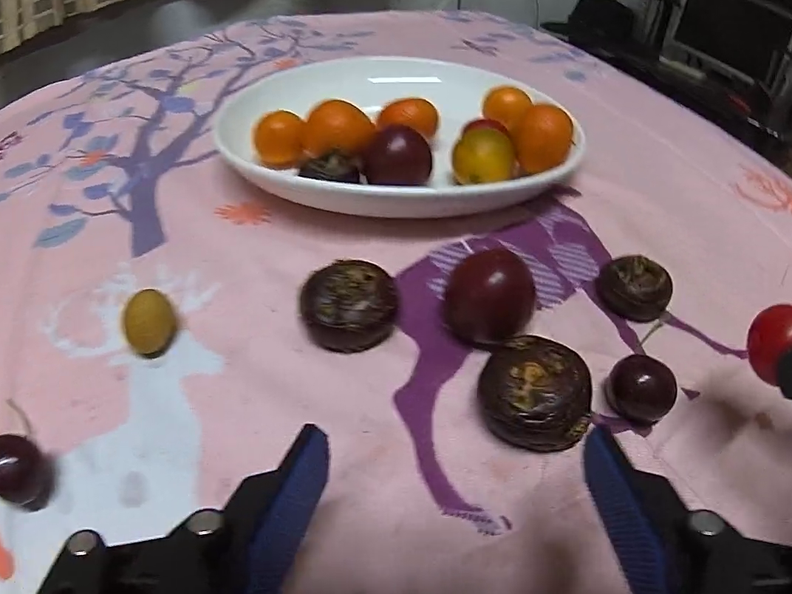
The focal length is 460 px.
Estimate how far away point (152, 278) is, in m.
0.195
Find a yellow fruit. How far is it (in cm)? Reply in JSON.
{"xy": [149, 322], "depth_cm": 16.0}
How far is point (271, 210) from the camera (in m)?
0.238
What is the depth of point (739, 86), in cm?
110.2
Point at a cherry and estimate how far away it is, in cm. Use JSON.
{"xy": [640, 387], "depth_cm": 16.1}
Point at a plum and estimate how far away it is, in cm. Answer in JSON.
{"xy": [489, 296], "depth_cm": 17.6}
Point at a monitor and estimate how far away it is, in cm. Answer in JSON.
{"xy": [731, 32], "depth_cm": 104.3}
